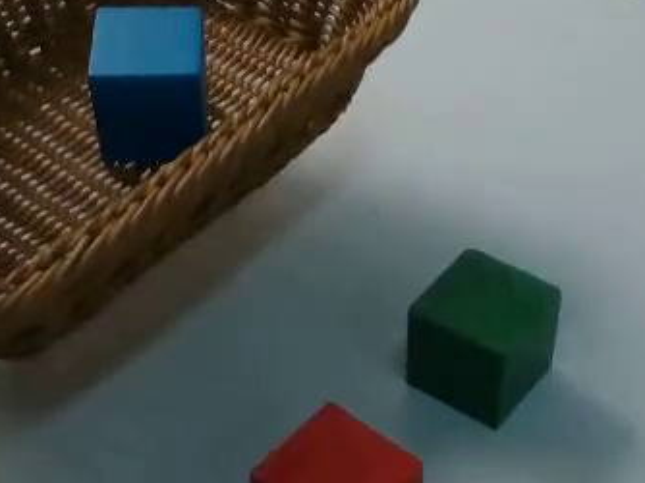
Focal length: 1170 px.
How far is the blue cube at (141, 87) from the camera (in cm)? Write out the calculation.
Physical size: about 5.1 cm
Edge pixels: (89, 87), (205, 87)
Size in the image = 205 - 89 = 116 px
Depth = focal length * physical size / size in the image = 1170 * 5.1 / 116 = 51.4 cm
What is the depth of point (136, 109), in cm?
53.2
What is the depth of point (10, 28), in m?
0.587
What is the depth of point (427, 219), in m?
0.627
